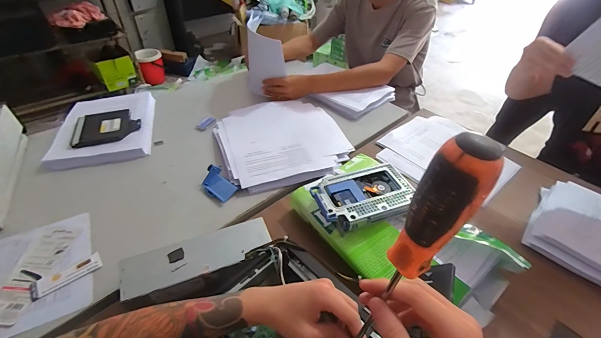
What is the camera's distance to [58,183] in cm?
72.4

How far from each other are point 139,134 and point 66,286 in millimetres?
434

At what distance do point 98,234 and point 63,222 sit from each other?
0.342 ft

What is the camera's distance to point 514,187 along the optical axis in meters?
0.715

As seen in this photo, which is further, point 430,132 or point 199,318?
point 430,132

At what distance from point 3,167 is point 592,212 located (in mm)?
1335

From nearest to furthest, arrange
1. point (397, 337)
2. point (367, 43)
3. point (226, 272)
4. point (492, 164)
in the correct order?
point (492, 164), point (397, 337), point (226, 272), point (367, 43)

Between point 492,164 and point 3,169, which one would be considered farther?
point 3,169

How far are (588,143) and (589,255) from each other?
16.90 inches

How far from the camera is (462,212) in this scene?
0.154 m

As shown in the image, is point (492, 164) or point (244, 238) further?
point (244, 238)

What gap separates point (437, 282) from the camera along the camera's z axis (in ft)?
1.372

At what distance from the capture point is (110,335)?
0.333m

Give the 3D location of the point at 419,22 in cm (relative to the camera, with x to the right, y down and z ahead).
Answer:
(41.7, -51.2, 104.4)

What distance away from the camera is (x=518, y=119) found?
1479 mm

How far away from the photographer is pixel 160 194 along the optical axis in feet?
2.256

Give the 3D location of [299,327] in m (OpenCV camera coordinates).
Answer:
(-0.001, 0.176, 0.331)

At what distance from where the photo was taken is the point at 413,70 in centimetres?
119.7

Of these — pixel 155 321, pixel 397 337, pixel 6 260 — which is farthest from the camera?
pixel 6 260

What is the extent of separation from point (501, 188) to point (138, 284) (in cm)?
77.8

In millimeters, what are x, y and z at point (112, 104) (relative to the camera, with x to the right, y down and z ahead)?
(-610, -209, 961)

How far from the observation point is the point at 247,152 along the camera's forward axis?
0.737 m

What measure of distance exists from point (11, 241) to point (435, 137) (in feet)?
3.430
